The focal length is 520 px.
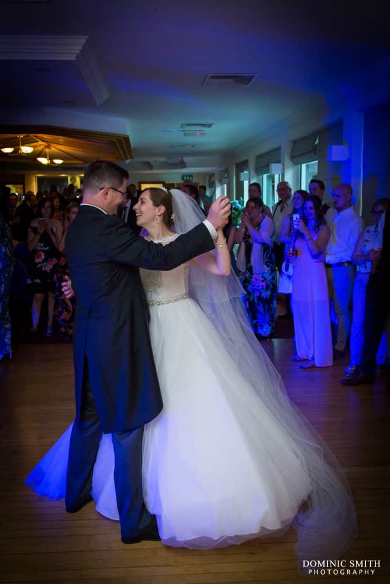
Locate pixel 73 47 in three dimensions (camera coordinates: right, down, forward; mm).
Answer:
(-1276, -2585, 5500)

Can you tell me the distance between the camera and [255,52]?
5.82 metres

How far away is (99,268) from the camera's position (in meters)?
2.07

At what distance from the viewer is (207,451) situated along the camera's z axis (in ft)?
7.03

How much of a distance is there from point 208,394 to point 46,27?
4422 mm

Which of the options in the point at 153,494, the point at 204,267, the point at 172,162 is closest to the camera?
the point at 153,494

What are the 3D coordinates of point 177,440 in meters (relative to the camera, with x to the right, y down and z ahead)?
(-0.07, 0.62, 2.17)

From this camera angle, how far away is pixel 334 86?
7184 mm

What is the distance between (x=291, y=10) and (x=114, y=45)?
1.93 m

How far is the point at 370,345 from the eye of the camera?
13.6ft

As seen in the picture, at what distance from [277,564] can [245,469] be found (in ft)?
1.24

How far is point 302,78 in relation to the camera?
6945mm

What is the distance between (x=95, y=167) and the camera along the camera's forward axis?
7.08ft

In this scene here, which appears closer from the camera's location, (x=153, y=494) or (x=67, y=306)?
(x=153, y=494)

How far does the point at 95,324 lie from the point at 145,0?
3.32 meters

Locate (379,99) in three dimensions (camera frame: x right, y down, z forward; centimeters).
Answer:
(214, -224, 605)

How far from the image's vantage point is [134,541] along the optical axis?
7.21ft

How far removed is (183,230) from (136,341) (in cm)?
72

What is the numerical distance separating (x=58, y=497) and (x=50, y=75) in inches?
217

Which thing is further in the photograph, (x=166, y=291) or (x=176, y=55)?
(x=176, y=55)

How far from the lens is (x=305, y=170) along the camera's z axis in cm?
1012

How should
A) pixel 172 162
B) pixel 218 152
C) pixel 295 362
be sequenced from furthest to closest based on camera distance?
1. pixel 172 162
2. pixel 218 152
3. pixel 295 362

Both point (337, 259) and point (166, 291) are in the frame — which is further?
point (337, 259)
